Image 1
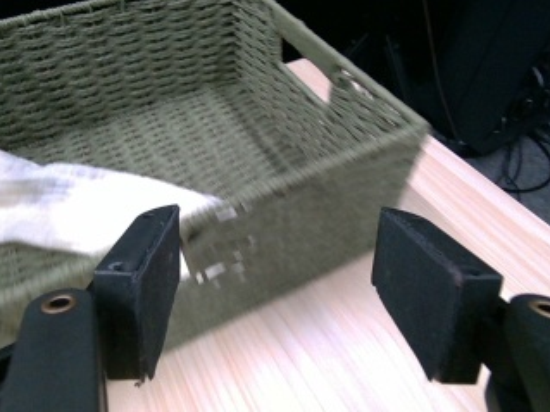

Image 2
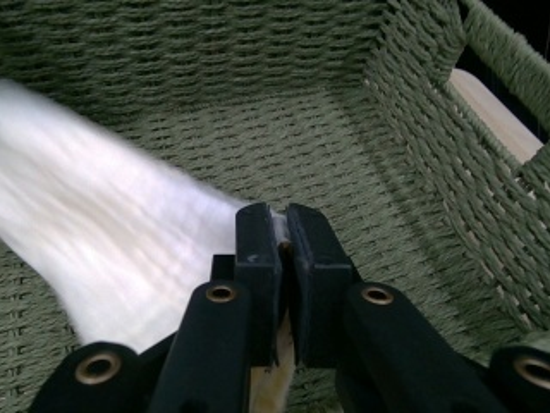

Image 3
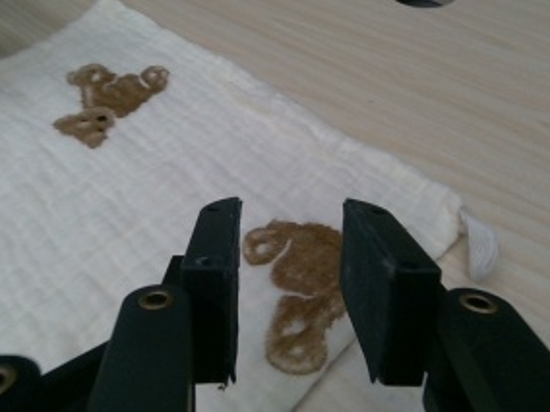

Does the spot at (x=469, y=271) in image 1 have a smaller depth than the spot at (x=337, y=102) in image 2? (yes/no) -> yes
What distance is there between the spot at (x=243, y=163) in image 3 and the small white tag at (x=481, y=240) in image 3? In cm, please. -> roughly 11.5 centimetres
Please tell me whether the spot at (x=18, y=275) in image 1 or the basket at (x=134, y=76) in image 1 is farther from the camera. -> the basket at (x=134, y=76) in image 1
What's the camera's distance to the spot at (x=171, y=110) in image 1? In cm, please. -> roughly 39.9 centimetres
